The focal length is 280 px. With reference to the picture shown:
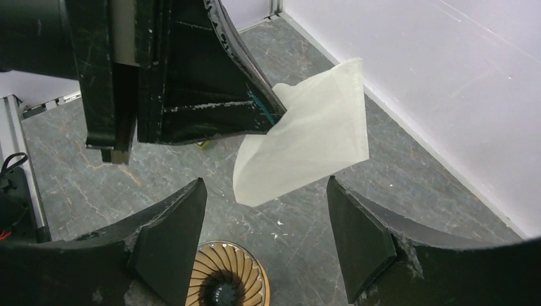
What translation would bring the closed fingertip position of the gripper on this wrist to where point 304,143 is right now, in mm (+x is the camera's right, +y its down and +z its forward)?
(22, -23, 13)

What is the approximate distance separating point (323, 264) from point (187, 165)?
1.041 ft

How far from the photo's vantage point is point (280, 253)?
1.546 feet

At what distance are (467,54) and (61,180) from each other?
2.529 ft

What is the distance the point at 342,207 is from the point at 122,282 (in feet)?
0.283

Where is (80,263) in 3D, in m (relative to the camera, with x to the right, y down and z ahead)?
(-0.035, 0.020, 0.050)

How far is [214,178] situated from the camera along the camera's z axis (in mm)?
540

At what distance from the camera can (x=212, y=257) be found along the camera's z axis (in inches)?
14.20

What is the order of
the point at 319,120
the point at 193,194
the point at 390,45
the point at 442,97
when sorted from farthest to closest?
the point at 390,45, the point at 442,97, the point at 319,120, the point at 193,194

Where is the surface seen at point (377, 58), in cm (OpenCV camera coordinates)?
(24.4, -21.5, 62.0)

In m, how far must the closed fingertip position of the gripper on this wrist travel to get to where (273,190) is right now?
0.027

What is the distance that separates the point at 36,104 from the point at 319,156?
0.779 m

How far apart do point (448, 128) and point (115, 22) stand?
616 mm

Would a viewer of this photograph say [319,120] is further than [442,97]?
No

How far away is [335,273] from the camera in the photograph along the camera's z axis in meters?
0.458

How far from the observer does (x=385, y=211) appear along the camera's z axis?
0.098m

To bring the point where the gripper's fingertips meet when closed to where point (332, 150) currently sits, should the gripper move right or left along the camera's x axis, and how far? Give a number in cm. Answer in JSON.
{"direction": "right", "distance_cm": 3.8}

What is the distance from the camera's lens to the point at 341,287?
1.464 ft

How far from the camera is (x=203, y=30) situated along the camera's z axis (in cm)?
10.7

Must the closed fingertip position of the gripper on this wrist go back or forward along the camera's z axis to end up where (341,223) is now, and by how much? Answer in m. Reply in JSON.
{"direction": "back", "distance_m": 0.030}

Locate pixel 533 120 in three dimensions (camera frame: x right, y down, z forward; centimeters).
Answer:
(40.7, -5.1, 42.2)

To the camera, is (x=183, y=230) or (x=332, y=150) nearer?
(x=183, y=230)

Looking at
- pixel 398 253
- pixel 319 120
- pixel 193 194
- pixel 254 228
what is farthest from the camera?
pixel 254 228

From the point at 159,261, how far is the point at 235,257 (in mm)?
298

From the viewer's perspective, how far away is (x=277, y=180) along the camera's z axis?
6.80 inches

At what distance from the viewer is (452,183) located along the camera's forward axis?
54.4 centimetres

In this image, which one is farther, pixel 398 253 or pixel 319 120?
pixel 319 120
